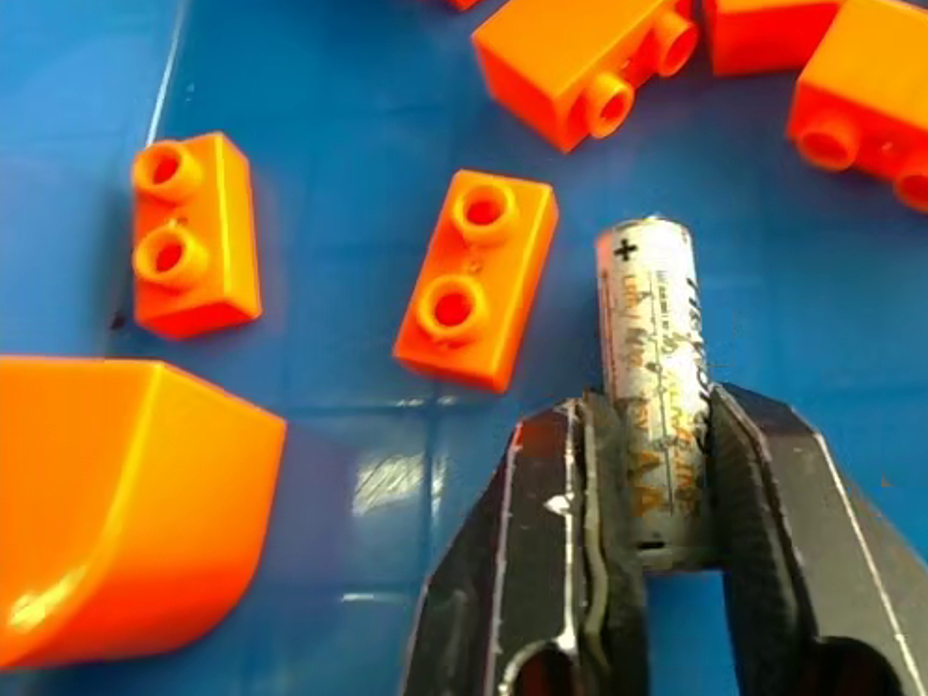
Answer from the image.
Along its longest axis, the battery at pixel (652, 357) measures 4 cm.
